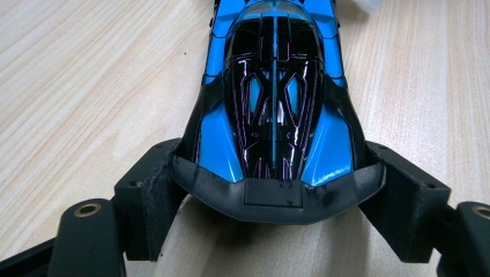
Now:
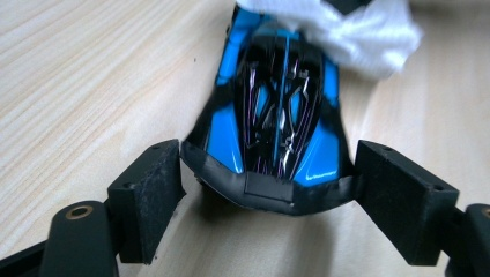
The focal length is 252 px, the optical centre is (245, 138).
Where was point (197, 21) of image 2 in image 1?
[186, 13]
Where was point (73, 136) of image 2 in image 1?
[67, 145]
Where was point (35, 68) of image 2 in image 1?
[31, 81]
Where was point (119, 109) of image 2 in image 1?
[111, 113]
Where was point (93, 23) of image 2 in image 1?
[84, 30]
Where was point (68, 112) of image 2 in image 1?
[62, 121]
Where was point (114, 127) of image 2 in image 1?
[106, 132]
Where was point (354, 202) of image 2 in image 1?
hidden
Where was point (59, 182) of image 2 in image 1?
[55, 192]
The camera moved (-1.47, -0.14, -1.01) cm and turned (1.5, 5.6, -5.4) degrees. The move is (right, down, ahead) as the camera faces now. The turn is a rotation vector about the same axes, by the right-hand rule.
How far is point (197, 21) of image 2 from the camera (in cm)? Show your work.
Match in image 1: (186, 13)
Lens distortion: small
With the camera's turn undone = (186, 13) rotated by (-1.5, -5.6, 5.4) degrees = (172, 12)
Disparity in x = 172 - 197 = -25 px
Pixels from centre = 172 - 245 = -73 px
Depth = (focal length * move right - pixels from centre * move ahead) / disparity = (252 * (-1.47) - (-73) * (-1.01)) / (-25) = (-370.44 - 73.73) / (-25) = -444.17 / (-25) = 17.8 cm
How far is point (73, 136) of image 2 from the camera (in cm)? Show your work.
Match in image 1: (67, 145)
Lens distortion: small
With the camera's turn undone = (67, 145) rotated by (-1.5, -5.6, 5.4) degrees = (27, 133)
Disparity in x = 27 - 73 = -46 px
Pixels from centre = 27 - 245 = -218 px
Depth = (focal length * move right - pixels from centre * move ahead) / disparity = (252 * (-1.47) - (-218) * (-1.01)) / (-46) = (-370.44 - 220.18) / (-46) = -590.62 / (-46) = 12.8 cm
